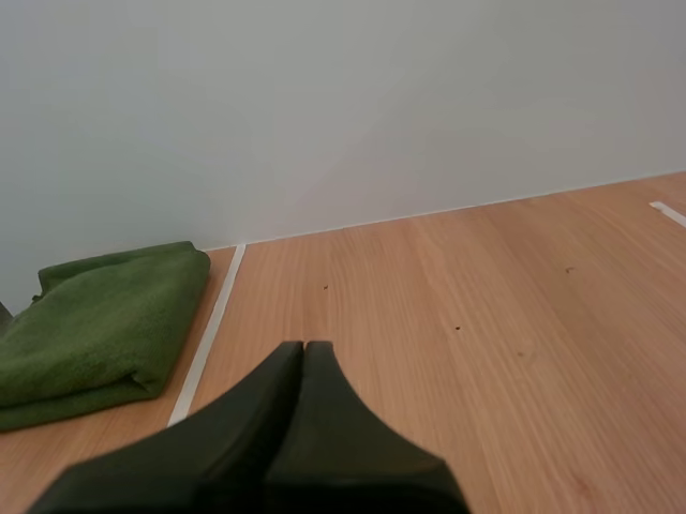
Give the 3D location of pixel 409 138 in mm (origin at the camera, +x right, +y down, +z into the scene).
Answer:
(63, -123, 442)

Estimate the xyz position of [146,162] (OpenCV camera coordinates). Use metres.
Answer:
(-0.220, -0.100, 0.447)

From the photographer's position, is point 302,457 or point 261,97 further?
point 261,97

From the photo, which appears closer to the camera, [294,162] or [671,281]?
[671,281]

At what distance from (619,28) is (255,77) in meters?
0.349

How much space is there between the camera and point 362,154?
450 mm

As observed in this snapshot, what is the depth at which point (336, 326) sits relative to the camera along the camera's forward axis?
1.131ft

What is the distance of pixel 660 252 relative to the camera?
35.3 cm

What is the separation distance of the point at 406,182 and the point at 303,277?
0.160m

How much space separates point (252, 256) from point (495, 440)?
0.323 metres

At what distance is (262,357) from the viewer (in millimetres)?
328

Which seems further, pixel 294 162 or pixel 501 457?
pixel 294 162

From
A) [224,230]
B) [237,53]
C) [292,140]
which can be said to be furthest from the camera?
[224,230]

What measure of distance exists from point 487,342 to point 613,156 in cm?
30.1

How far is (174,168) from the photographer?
1.481 feet

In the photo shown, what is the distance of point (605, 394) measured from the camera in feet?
0.813

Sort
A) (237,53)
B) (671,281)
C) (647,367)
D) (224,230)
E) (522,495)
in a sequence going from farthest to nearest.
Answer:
(224,230) > (237,53) > (671,281) > (647,367) > (522,495)

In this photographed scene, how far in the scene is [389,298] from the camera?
14.35 inches

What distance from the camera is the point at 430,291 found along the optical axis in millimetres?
362

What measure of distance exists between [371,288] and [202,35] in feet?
0.924

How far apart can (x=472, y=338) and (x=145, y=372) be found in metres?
0.238

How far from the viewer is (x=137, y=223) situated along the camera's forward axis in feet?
1.593

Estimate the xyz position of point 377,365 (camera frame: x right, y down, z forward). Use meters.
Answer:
(0.020, 0.080, 0.299)
